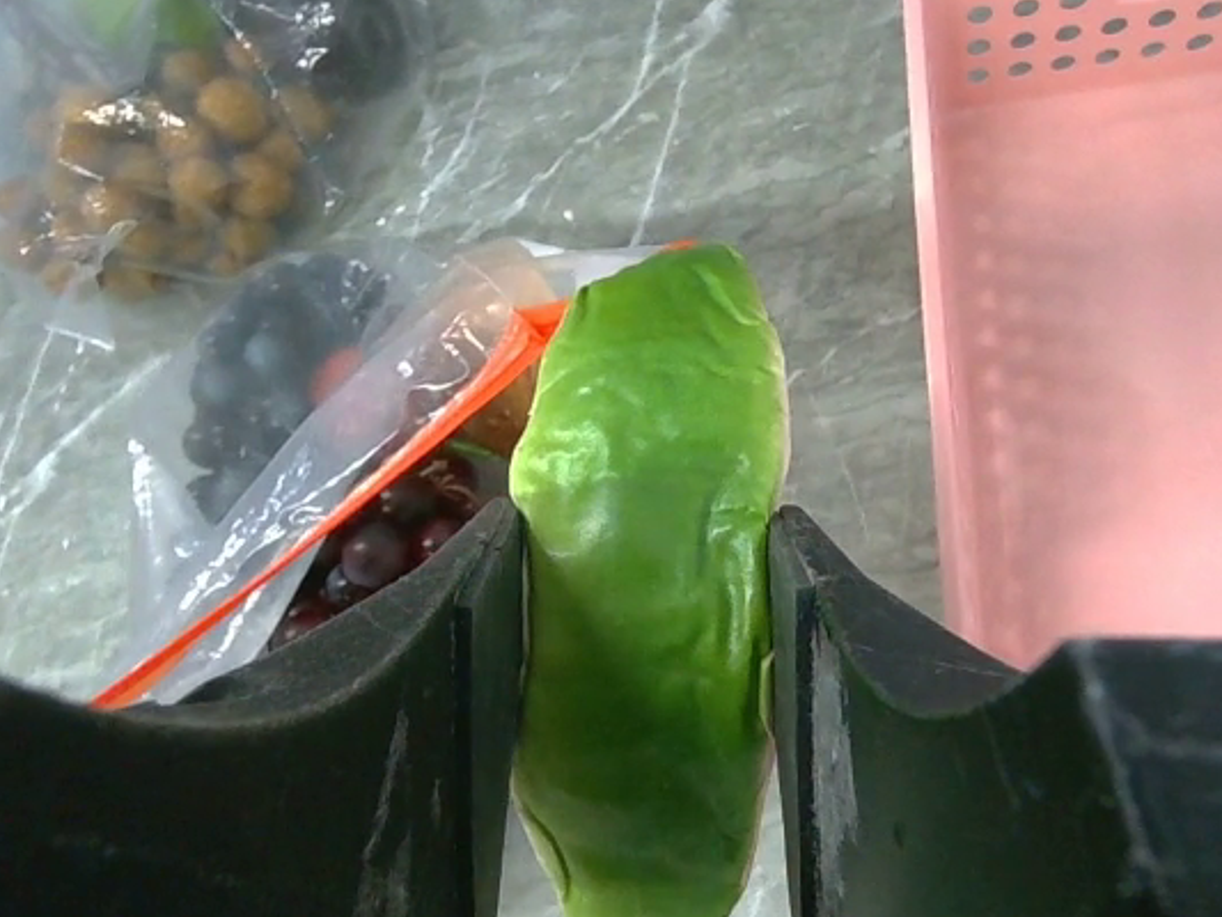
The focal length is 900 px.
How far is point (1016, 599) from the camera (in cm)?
29.8
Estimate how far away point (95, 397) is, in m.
0.433
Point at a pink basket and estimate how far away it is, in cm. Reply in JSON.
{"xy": [1161, 173], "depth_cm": 31.9}
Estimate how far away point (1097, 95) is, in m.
0.330
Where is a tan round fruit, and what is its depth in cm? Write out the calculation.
Pixel: (228, 104)
Opposite edges: (208, 83), (259, 134)
Apparent size = √((259 − 208)² + (134 − 83)²) = 72 px
True size ≈ 2.9 cm
Distance from the camera = focal length × true size ÷ apparent size = 900 × 2.9 ÷ 72 = 36.2 cm
